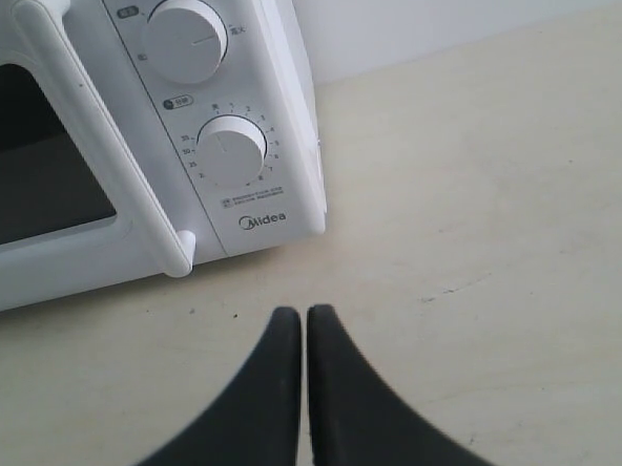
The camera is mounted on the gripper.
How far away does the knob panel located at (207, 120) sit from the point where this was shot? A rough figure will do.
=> 33 centimetres.
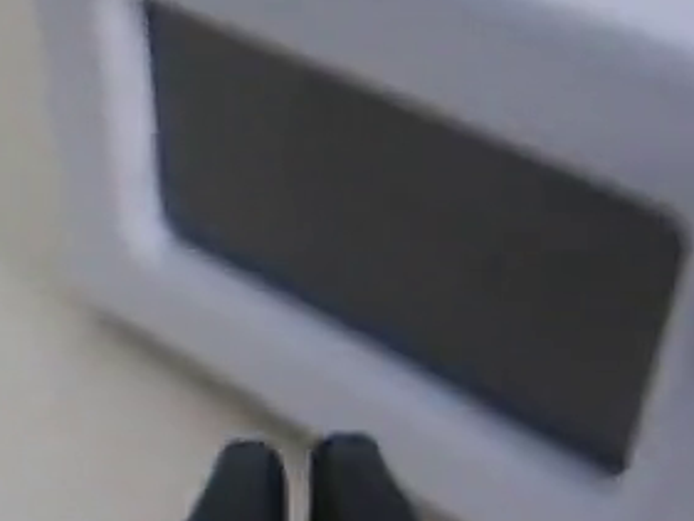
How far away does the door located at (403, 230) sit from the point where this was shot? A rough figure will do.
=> 44 centimetres.
